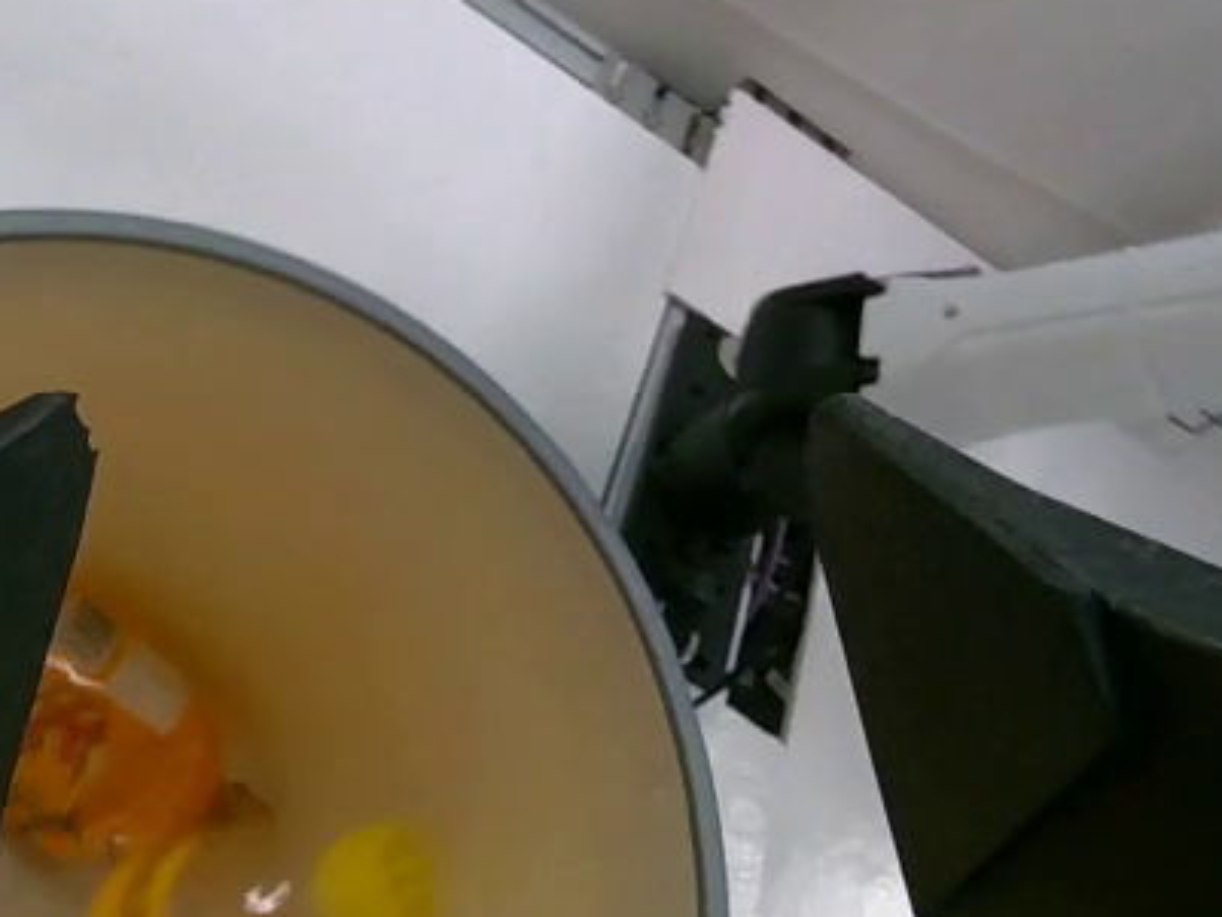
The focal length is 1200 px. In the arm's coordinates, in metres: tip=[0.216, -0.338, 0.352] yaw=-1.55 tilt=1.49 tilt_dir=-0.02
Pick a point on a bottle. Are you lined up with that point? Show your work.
Bottle: at (120, 772)
Spot straight below the gripper: (55, 804)
Error right in the image ≈ 0.016 m
Error up in the image ≈ 0.010 m
Image right, in the arm's axes = (cos(yaw), sin(yaw)) = (cos(-1.55), sin(-1.55)) = (0.021, -1.000)
Image up, in the arm's axes = (-sin(yaw), cos(yaw)) = (1.000, 0.021)
Move = error right × image right + error up × image up = 0.016 × (0.021, -1.000) + 0.010 × (1.000, 0.021) = (0.010, -0.016) m
Target = tip + move = (0.216, -0.338) + (0.010, -0.016) = (0.226, -0.354) m
Distance to move = √(0.010² + (-0.016)²) = 0.019 m
Lined up (within 0.02 m)? 0.019 < 0.02, so yes
